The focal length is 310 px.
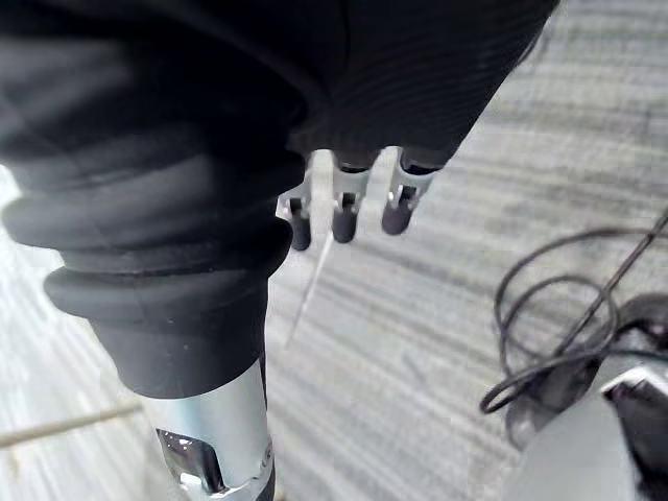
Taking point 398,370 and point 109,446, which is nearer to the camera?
point 398,370

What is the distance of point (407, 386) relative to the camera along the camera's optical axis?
1.348 feet

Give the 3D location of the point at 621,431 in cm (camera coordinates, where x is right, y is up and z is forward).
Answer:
(15.3, -8.7, 16.0)

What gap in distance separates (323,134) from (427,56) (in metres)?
0.034

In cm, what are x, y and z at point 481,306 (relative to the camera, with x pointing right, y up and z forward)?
(18.3, -5.1, 37.0)

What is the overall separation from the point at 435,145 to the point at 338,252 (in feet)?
1.214

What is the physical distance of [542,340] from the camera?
1.096 ft

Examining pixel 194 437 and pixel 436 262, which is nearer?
pixel 194 437

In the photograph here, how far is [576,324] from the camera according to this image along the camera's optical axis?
1.047 feet

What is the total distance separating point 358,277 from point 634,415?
0.314 m

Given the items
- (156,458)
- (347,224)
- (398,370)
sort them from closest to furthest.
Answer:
(347,224) < (398,370) < (156,458)

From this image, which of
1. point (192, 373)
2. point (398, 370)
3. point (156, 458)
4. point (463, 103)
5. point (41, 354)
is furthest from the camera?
point (41, 354)

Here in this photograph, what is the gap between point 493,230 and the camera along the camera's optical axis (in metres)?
0.370

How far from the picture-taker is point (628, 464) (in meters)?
0.136

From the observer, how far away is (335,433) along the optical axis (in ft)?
1.529

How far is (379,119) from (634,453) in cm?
23.8

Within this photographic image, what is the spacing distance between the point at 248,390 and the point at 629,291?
38.2cm

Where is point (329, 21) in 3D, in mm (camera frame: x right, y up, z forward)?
(1, 41, 53)

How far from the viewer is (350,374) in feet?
1.504

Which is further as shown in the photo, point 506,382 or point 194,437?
point 506,382

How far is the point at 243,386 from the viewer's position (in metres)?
0.070

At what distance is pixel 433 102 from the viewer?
0.271 ft

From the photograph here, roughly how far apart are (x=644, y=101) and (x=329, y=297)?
16.35 inches
